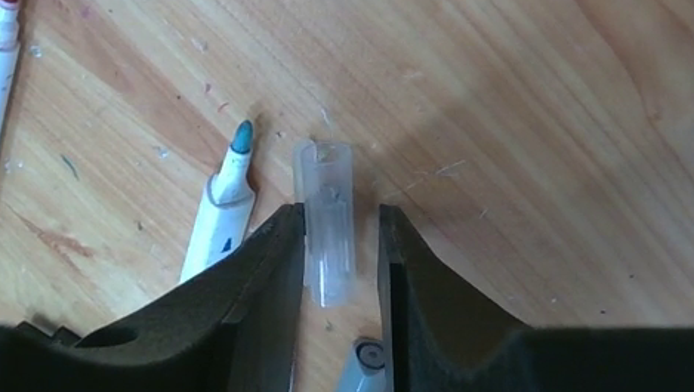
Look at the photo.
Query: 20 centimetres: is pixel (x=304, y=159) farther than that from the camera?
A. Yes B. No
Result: B.
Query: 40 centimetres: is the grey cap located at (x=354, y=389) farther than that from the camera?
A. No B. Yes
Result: A.
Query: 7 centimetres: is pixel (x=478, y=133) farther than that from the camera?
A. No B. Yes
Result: B.
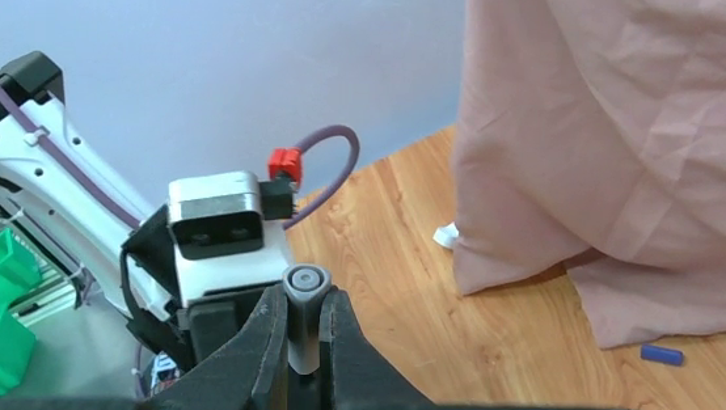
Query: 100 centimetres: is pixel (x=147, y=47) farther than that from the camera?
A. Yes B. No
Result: B.
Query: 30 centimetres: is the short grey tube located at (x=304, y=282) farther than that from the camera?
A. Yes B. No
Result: B.
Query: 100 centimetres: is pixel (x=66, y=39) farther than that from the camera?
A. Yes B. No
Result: B.
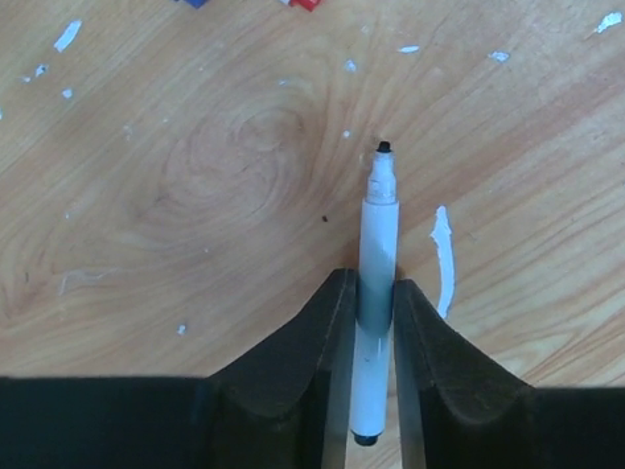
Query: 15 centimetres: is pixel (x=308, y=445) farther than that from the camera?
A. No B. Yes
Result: A.
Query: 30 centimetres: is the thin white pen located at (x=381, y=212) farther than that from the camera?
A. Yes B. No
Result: B.
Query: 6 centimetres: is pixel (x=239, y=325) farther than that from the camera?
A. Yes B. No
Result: A.
